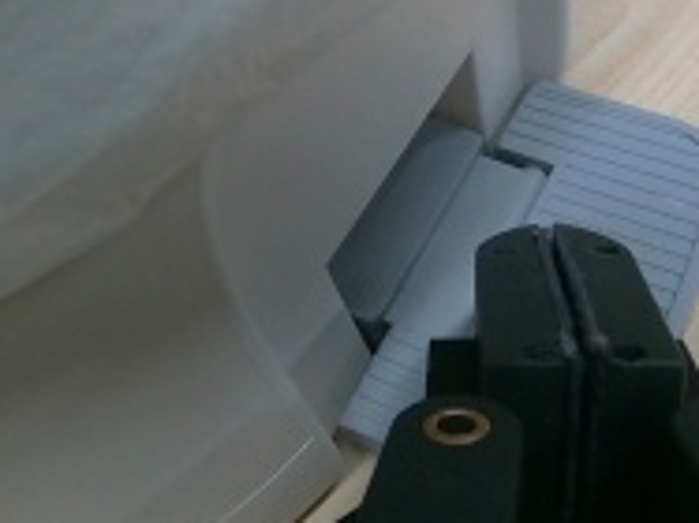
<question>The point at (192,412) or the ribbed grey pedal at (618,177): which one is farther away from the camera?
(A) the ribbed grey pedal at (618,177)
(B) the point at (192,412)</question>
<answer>(A)</answer>
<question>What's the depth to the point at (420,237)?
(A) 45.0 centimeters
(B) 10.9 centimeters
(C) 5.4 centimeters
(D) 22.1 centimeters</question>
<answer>(B)</answer>
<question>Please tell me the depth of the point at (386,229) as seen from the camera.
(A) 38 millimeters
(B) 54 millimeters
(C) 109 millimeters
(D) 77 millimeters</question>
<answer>(C)</answer>
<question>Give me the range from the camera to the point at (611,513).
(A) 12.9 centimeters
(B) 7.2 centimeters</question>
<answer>(B)</answer>
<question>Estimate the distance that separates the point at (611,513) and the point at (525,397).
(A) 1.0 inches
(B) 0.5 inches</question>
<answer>(B)</answer>
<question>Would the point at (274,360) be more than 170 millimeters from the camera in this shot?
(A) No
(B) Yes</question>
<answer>(A)</answer>
